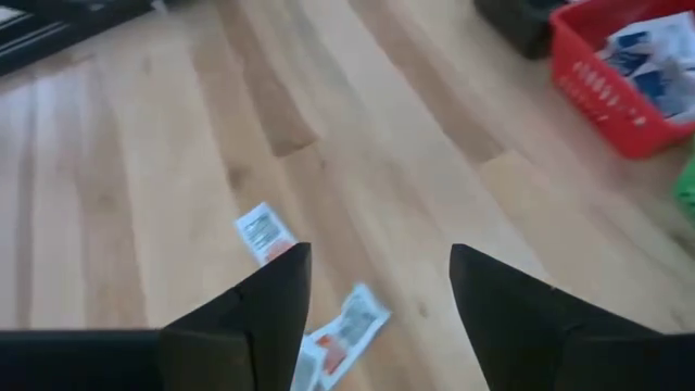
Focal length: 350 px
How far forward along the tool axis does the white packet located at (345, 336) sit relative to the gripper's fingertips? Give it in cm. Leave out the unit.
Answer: 8.2
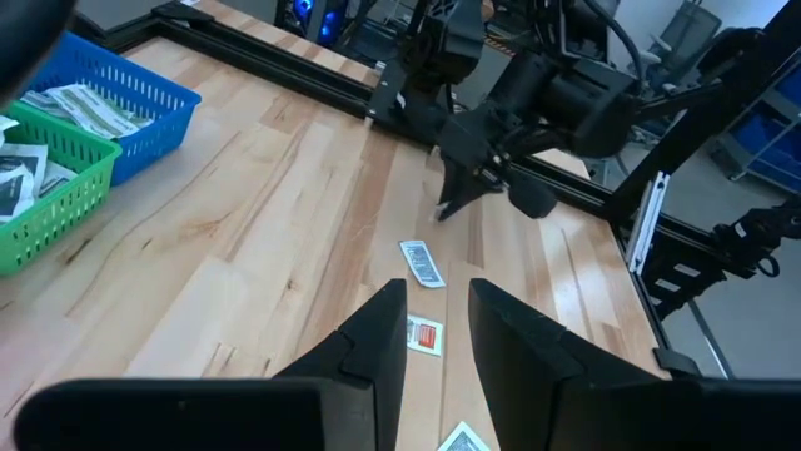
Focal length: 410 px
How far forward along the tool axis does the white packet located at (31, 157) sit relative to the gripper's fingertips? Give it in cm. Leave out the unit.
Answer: 20.9
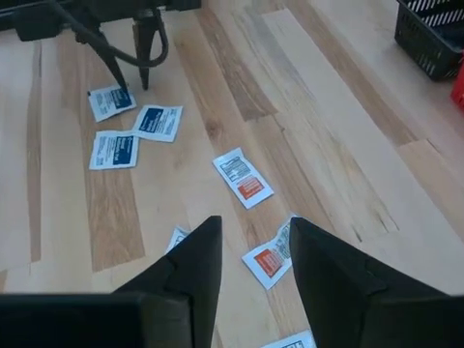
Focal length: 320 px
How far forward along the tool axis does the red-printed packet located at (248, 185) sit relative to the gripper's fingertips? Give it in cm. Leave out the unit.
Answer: 18.3
